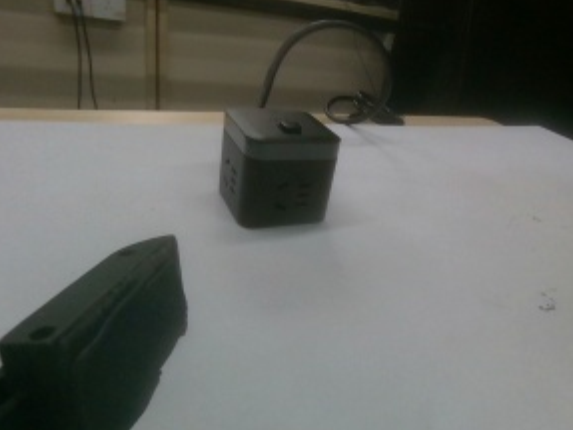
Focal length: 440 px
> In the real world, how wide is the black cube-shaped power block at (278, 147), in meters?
0.069 m
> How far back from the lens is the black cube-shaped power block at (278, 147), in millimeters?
242 mm
